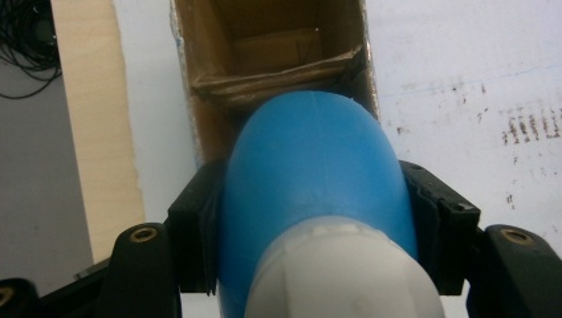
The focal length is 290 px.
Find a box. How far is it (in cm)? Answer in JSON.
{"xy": [264, 48], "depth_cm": 32.5}
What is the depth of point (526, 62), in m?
0.316
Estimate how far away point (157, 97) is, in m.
0.341
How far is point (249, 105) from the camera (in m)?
0.242
